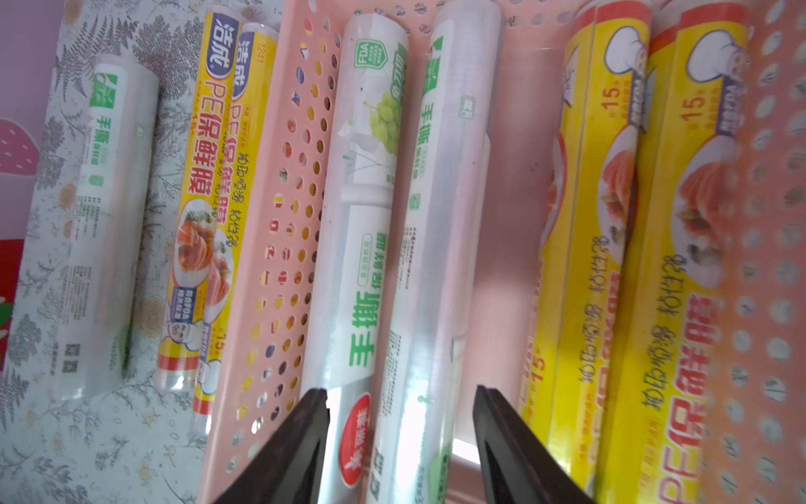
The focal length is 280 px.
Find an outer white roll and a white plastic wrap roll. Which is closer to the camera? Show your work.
Outer white roll: pixel (362, 163), depth ≈ 18.6 cm
White plastic wrap roll: pixel (88, 364), depth ≈ 25.8 cm
Compare the depths: 18.6 < 25.8
Closer: outer white roll
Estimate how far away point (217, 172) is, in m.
0.246
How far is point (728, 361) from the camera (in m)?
0.133
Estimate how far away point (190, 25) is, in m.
0.313
